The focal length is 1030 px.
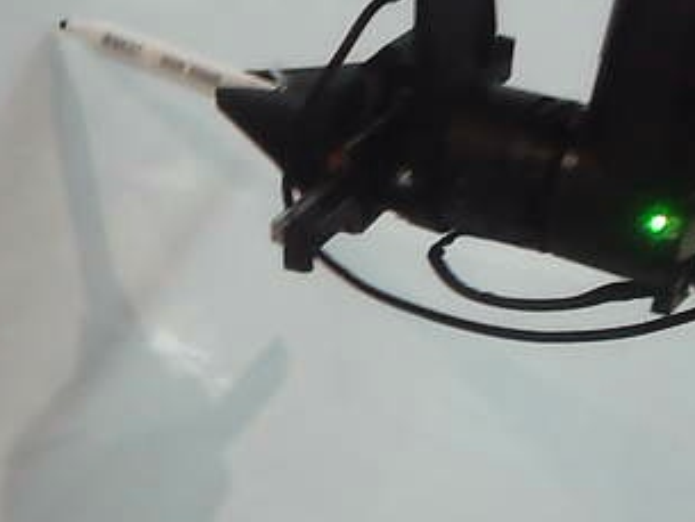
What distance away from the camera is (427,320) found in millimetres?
661

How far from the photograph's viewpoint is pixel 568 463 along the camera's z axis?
2.475 feet

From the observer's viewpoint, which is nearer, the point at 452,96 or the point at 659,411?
the point at 452,96

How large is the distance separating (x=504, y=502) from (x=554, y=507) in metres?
0.05

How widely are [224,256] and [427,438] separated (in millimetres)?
198

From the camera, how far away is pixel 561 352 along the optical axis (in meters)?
0.73

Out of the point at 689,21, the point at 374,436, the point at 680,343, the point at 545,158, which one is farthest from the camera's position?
the point at 680,343

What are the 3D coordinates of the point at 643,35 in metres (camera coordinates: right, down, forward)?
(0.094, -0.072, 0.336)

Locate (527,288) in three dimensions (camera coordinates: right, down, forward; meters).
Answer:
(0.121, 0.018, 0.704)

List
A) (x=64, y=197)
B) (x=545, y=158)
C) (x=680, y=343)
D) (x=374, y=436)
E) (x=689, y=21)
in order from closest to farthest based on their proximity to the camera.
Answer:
1. (x=689, y=21)
2. (x=545, y=158)
3. (x=64, y=197)
4. (x=374, y=436)
5. (x=680, y=343)

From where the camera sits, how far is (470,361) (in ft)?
2.25

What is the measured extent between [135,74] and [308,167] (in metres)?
0.18

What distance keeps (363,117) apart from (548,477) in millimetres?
435

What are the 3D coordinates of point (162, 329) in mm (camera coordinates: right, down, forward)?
(-101, 37, 560)

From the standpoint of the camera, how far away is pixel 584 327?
744 millimetres

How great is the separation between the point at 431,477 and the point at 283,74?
351 mm

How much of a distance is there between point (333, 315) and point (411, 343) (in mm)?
63

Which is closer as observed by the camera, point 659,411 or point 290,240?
point 290,240

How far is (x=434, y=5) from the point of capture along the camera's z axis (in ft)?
1.18

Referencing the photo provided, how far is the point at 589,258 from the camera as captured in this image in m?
0.37

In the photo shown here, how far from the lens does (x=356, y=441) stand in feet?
2.12

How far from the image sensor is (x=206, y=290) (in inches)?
22.44

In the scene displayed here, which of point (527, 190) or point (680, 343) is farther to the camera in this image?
point (680, 343)
